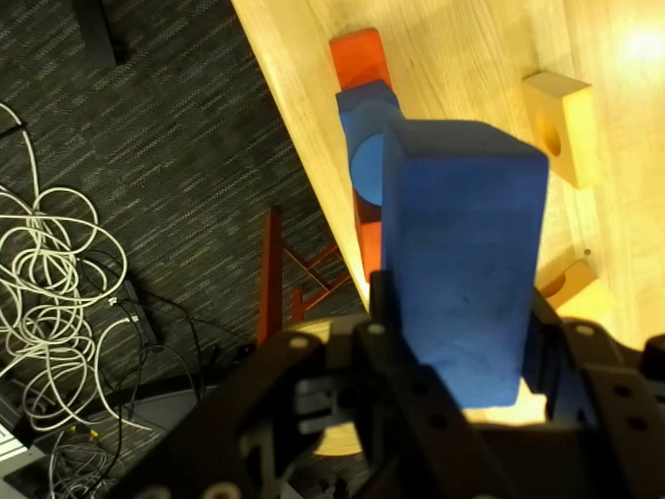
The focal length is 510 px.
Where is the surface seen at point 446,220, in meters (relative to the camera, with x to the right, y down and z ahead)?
(0.029, -0.008, 0.128)

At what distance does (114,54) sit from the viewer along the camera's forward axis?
1287mm

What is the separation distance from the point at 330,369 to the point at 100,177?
4.864ft

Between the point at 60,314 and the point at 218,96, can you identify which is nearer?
the point at 218,96

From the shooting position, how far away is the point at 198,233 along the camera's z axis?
5.029 feet

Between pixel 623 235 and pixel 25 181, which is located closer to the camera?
pixel 623 235

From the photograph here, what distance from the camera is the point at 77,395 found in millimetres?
1707

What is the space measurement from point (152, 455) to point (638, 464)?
0.250 feet

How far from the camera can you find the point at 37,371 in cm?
167.3

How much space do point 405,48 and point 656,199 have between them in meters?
0.285

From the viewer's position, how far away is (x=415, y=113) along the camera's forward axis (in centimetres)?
42.6

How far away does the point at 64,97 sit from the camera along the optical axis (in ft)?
4.388

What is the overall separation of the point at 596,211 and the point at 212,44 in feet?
3.617

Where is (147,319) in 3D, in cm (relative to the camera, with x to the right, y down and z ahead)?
(-58.6, 22.1, 164.7)

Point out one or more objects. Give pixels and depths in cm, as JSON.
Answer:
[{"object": "block", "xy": [467, 263], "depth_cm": 13.2}]

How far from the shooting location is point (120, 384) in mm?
1743

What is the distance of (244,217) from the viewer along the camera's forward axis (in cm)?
151.9
